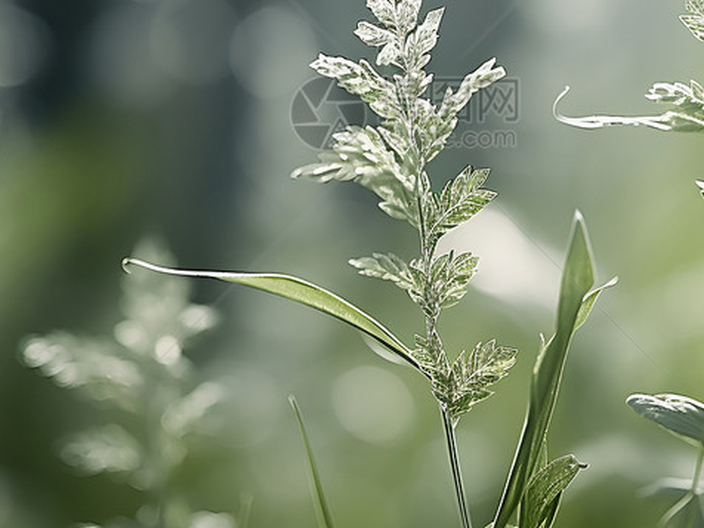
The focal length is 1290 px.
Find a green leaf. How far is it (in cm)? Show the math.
Location: (300, 298)
Edge pixels: (126, 259), (413, 357)
Apparent size = sqrt((413 - 126)^2 + (357 - 259)^2) = 303 px
Real size: about 10.6 cm
Depth = focal length * real size / apparent size = 1290 * 10.6 / 303 = 45.1 cm
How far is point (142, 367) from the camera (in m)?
0.588
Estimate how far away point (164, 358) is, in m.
0.579
